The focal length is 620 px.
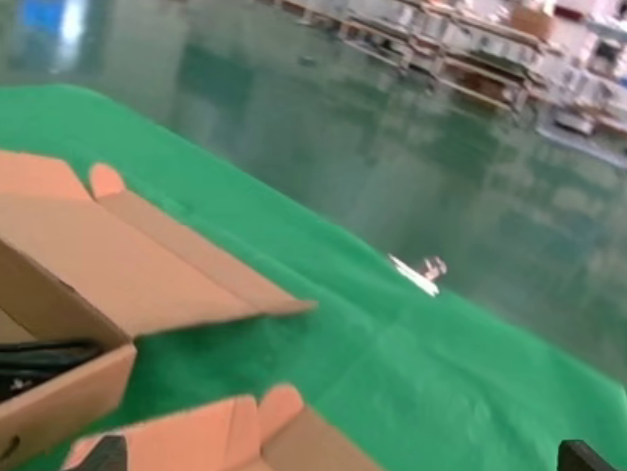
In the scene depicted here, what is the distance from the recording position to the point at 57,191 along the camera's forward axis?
0.595 m

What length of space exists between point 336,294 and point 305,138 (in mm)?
2668

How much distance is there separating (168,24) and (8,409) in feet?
15.480

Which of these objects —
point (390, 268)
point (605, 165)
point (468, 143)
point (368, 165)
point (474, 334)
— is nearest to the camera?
point (474, 334)

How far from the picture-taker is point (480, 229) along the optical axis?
2.709 m

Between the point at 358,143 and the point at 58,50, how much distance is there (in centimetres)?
184.3

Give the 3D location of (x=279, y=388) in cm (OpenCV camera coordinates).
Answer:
(-2.3, 10.1, 41.3)

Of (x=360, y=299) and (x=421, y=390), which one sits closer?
(x=421, y=390)

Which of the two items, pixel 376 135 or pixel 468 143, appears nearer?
pixel 376 135

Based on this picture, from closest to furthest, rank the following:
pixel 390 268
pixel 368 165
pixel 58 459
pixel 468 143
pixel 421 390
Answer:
pixel 58 459, pixel 421 390, pixel 390 268, pixel 368 165, pixel 468 143

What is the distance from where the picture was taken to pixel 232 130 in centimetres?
308.9

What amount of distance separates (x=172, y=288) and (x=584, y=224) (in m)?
2.928

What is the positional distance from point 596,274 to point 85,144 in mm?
2364

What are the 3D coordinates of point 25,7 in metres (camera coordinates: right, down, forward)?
(-1.993, -1.582, 4.168)

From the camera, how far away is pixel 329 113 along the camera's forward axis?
366.4cm

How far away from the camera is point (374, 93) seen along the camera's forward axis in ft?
14.074

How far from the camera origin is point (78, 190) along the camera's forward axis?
24.47 inches

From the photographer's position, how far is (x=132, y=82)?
3364 mm

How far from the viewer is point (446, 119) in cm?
415.1

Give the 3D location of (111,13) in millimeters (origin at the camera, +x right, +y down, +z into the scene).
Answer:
(-1519, -1674, 4541)

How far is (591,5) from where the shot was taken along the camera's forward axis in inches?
178.04

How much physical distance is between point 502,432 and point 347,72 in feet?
14.335

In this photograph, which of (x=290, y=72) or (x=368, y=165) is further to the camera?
(x=290, y=72)
